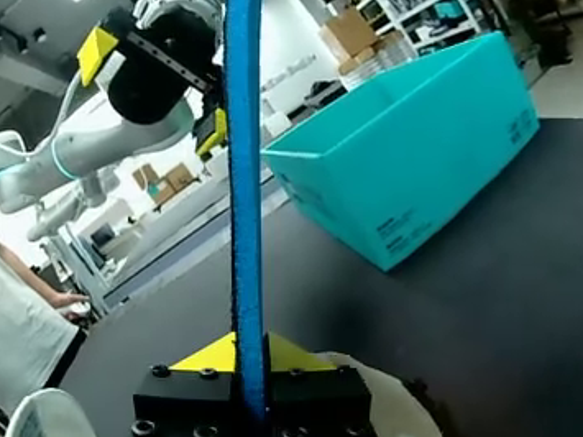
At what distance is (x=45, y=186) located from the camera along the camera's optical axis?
1.710 ft

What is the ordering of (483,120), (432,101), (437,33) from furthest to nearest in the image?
(437,33) → (483,120) → (432,101)

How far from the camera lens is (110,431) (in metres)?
0.337

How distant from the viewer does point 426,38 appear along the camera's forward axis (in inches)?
126.55

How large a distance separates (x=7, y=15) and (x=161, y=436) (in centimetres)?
397.9

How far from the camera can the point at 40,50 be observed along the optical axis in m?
3.097

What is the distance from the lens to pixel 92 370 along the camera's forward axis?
21.98 inches

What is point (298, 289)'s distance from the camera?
422 mm

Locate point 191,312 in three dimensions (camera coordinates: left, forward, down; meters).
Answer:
(0.166, 0.551, 0.161)

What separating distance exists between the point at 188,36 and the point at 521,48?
318.6 centimetres

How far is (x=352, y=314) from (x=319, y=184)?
140 millimetres

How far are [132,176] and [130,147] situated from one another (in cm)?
417.1

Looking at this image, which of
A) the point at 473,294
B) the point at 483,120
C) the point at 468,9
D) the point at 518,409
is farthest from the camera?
the point at 468,9

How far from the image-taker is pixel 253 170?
0.078 m

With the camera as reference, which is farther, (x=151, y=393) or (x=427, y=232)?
(x=427, y=232)

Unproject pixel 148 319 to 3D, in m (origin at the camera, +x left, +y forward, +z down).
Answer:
(0.289, 0.646, 0.211)

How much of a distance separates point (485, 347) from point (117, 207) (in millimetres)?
4695

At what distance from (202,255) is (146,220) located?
379.1 cm

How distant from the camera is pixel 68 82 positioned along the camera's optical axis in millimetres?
3790

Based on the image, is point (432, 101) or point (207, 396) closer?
point (207, 396)

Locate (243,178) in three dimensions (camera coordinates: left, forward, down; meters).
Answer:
(0.011, 0.078, -0.009)

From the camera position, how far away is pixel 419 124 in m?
0.313

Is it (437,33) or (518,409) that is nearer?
(518,409)
